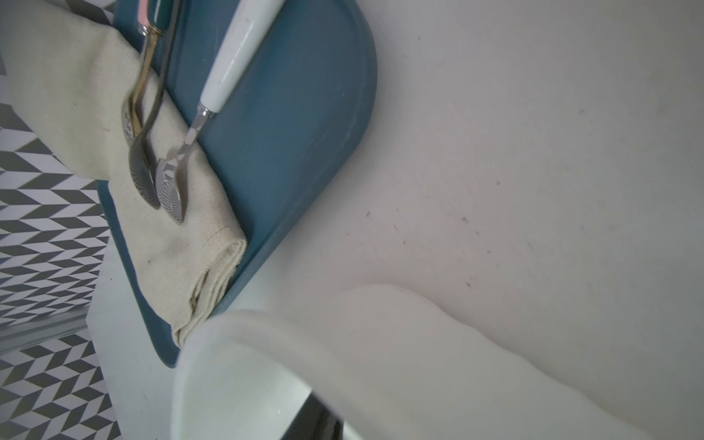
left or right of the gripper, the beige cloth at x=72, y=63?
Left

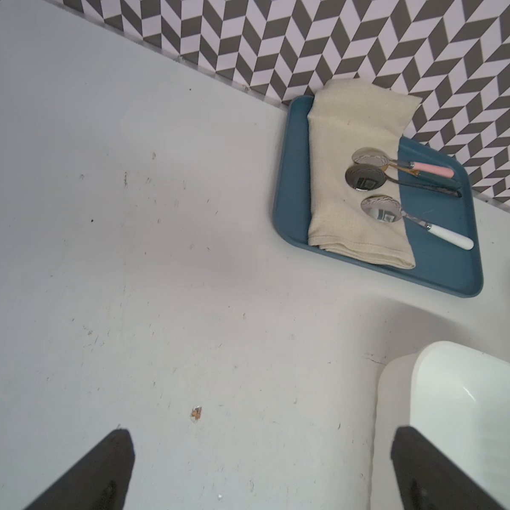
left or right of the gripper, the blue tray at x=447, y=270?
Right

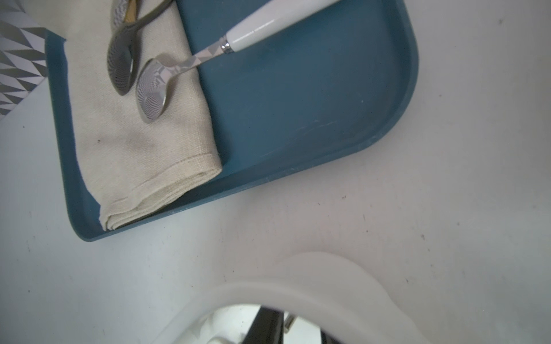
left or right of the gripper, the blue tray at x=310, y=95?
Right

